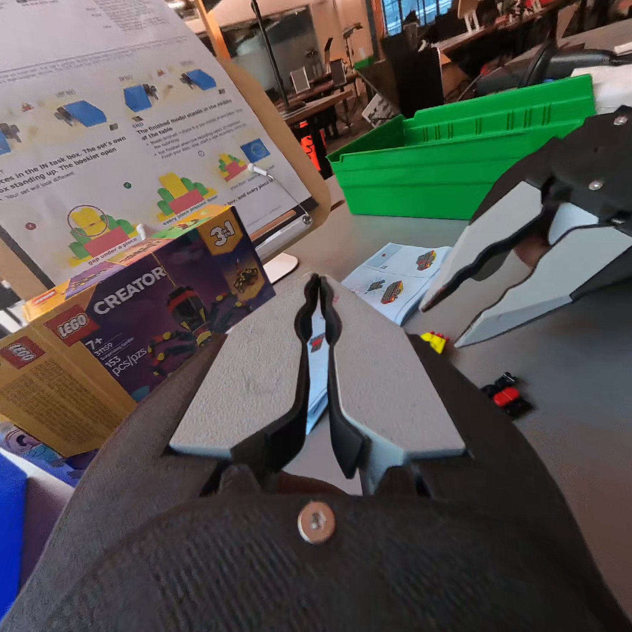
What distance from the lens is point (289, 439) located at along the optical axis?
73 mm

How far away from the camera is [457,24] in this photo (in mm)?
2805

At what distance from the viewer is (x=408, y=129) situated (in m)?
0.562

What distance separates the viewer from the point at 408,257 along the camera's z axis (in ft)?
1.215

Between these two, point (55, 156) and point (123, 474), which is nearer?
point (123, 474)

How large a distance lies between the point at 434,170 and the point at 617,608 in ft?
1.340

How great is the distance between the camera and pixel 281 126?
1.304ft

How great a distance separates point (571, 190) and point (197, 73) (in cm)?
39.5

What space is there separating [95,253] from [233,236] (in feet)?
0.445

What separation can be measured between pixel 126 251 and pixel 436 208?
36.6cm

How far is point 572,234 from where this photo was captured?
0.555ft

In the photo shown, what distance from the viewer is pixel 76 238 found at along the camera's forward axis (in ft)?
0.920

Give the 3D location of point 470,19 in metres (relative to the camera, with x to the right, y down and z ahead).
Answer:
(1.394, -2.674, 2.679)

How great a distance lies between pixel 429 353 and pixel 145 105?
15.42 inches

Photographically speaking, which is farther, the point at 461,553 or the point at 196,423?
the point at 196,423

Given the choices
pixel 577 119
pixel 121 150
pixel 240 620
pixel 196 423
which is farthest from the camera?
pixel 577 119

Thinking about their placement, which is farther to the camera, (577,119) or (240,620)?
(577,119)

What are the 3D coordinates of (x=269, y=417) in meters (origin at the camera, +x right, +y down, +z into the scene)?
(-0.010, 0.023, 0.072)

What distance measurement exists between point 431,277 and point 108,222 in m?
0.319

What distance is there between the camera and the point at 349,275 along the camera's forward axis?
1.228 feet

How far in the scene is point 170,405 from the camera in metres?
0.075

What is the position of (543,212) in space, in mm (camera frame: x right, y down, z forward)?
(136, -62, 181)

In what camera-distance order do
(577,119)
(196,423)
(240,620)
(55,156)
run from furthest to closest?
(577,119), (55,156), (196,423), (240,620)
